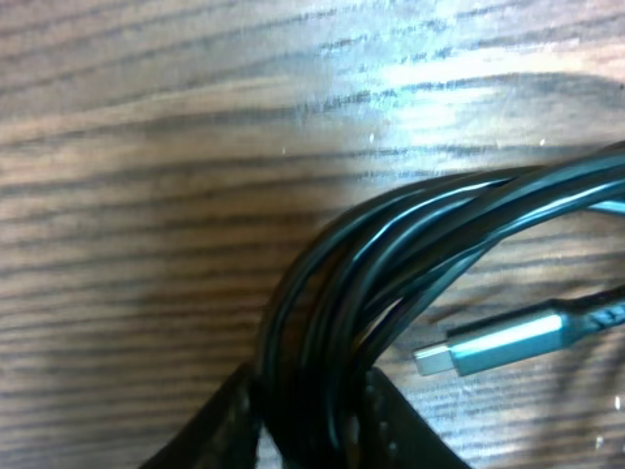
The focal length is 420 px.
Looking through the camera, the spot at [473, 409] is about 100 millimeters away.
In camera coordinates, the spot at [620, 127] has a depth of 92 millimeters.
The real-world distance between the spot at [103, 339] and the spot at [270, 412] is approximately 41 millimeters.
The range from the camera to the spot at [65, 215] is 92 millimeters.
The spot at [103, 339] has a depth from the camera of 96 millimeters.
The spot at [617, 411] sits 101 millimeters from the camera.
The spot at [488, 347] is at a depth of 96 millimeters.
